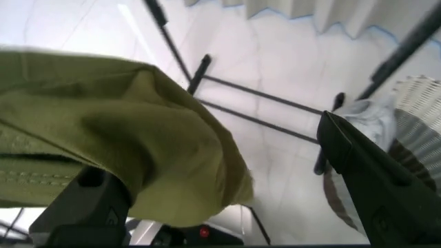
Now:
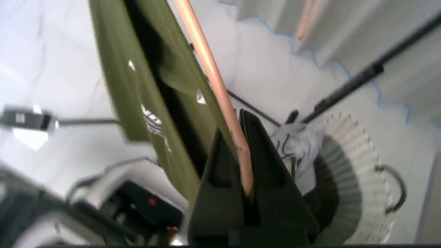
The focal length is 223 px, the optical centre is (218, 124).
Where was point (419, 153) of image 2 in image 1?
out of view
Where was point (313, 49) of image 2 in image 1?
[341, 22]
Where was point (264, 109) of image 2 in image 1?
[305, 103]
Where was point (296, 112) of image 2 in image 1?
[342, 95]
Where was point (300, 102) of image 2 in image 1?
[343, 82]
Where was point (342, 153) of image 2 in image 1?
[422, 126]
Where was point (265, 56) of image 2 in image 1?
[288, 45]
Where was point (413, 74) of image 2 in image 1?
out of view
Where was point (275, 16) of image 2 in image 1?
[287, 0]
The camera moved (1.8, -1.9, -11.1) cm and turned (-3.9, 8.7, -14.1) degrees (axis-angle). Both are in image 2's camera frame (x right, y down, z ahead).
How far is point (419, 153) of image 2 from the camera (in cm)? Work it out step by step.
Same point in image 1: out of view, so can't triangulate
Depth by eye ~ 124.1 cm
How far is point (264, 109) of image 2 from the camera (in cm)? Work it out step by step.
Same point in image 1: (305, 103)
Lens distortion: small
Without the rotation = (305, 103) rotated by (3.9, -8.7, 14.1) degrees = (273, 106)
Disparity in x = 273 - 264 = 9 px, too small to triangulate
Depth by eye ~ 124.0 cm
